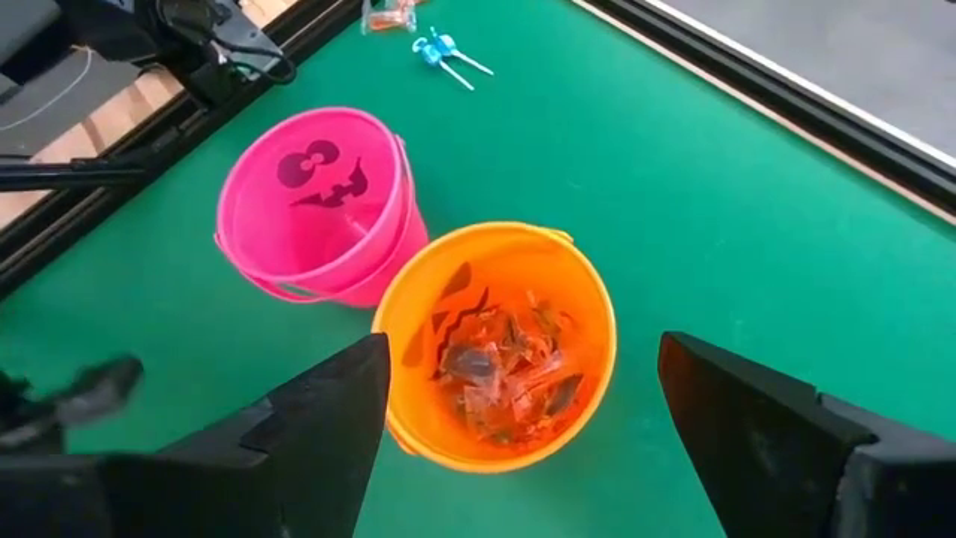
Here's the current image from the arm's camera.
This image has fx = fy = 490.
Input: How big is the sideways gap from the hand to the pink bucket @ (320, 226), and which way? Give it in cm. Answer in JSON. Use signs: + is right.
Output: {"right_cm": -16.6}
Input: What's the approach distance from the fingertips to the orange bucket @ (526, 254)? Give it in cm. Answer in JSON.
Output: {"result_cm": 20.9}
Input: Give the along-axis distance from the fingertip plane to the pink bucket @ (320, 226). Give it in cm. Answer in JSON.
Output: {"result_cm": 34.3}
